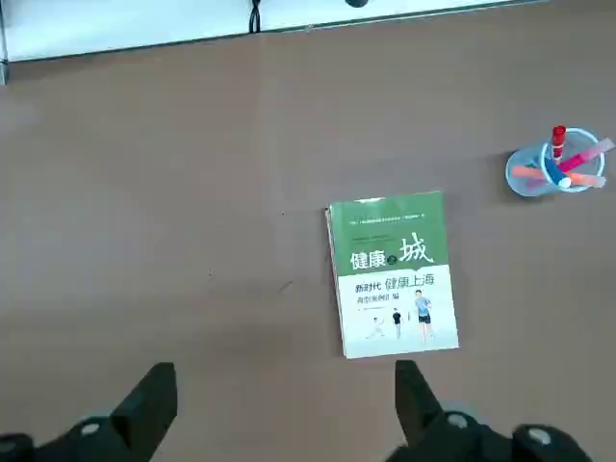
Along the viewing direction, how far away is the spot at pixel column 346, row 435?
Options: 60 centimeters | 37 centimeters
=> 60 centimeters
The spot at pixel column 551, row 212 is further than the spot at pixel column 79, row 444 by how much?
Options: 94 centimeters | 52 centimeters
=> 52 centimeters
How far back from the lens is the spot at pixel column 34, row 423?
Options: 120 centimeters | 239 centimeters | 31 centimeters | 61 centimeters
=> 61 centimeters
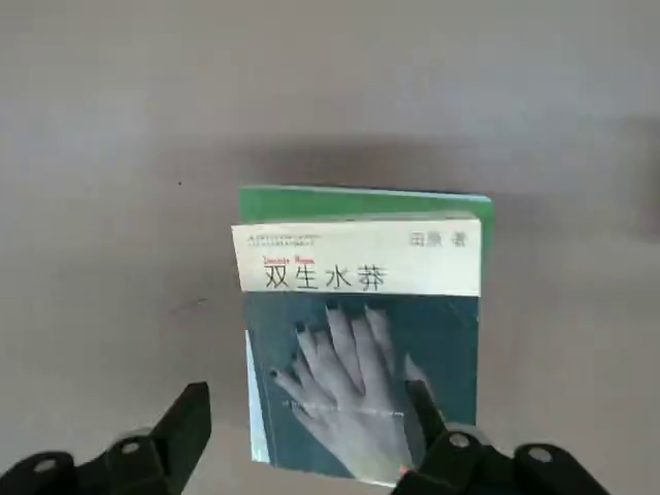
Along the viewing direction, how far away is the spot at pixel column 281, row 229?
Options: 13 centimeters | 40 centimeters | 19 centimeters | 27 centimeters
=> 27 centimeters
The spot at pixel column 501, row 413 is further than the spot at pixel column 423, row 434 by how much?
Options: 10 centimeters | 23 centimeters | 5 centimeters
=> 23 centimeters
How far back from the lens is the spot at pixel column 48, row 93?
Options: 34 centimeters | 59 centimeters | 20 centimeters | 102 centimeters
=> 34 centimeters
